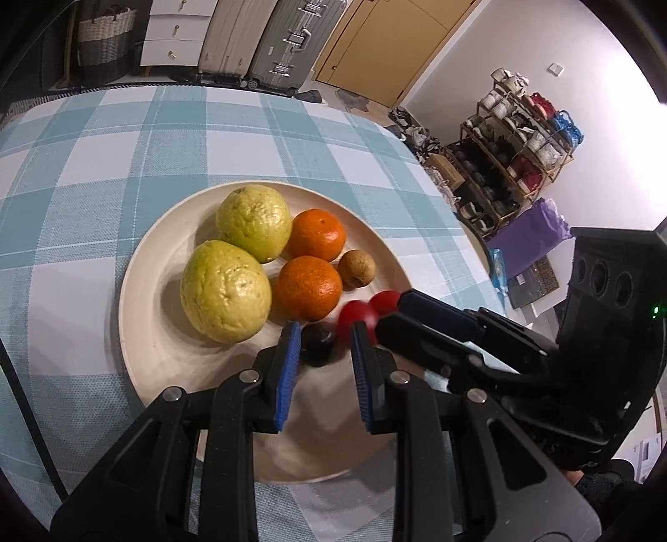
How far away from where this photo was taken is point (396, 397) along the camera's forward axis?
73 mm

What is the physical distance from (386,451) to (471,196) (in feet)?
5.425

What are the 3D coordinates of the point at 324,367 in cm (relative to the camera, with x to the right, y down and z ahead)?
(-0.2, 6.7, 15.2)

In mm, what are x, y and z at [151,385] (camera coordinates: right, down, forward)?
(-83, 58, 89)

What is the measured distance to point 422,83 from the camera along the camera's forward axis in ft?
5.952

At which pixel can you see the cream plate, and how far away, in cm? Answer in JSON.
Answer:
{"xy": [146, 301], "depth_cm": 11.2}

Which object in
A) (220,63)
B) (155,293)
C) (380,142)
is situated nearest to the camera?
(155,293)

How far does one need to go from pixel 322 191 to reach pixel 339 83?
2.049 m

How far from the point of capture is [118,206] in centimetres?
13.8

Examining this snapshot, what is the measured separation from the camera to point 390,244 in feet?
0.823

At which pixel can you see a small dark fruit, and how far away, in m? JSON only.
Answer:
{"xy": [317, 345], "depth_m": 0.142}

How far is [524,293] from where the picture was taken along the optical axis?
4.011 feet

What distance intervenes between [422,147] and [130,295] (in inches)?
75.51

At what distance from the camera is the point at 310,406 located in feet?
0.442

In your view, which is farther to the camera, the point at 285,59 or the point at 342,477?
the point at 285,59

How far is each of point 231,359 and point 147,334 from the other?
1.95 inches

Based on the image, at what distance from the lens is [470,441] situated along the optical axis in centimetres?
5.0

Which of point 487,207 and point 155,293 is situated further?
point 487,207

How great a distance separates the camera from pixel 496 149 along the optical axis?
1201 mm
